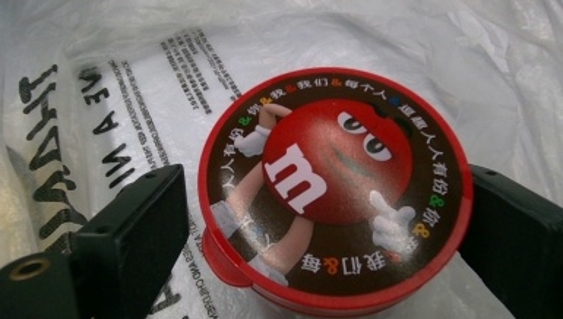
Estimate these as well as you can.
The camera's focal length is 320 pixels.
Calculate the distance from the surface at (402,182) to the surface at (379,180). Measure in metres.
0.005 m.

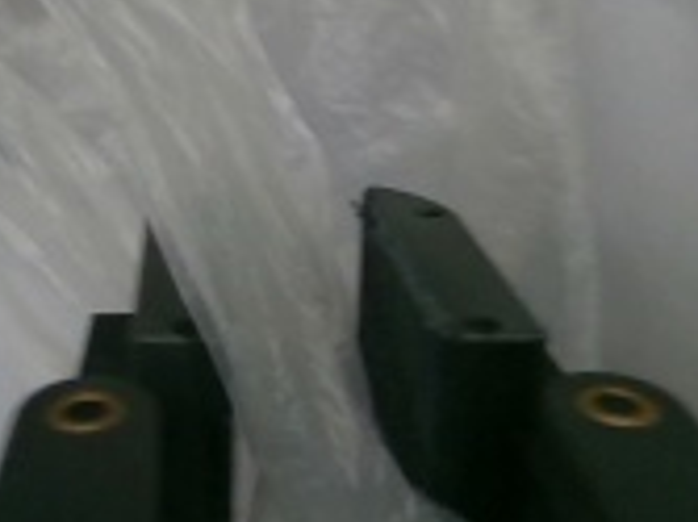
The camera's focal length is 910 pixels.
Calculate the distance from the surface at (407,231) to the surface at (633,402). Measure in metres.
0.025 m.

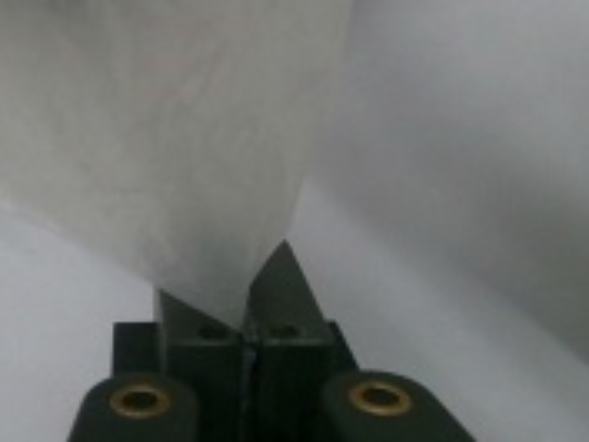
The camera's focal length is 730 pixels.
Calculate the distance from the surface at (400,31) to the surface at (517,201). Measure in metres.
0.038 m.

